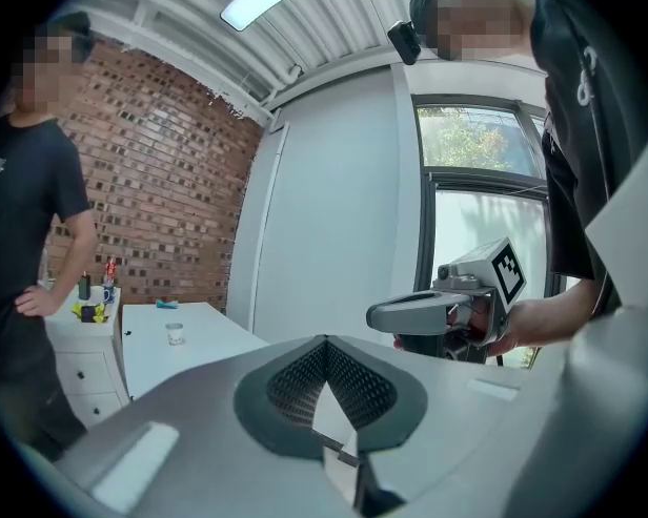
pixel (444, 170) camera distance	73.1 cm
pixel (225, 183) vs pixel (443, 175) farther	Pixel (225, 183)
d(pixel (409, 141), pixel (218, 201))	139.8 cm
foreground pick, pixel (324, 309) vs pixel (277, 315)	Pixel (324, 309)
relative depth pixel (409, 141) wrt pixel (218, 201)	-51.8 cm
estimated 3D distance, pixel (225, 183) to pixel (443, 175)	160.0 cm
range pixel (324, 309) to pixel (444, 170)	106.5 cm
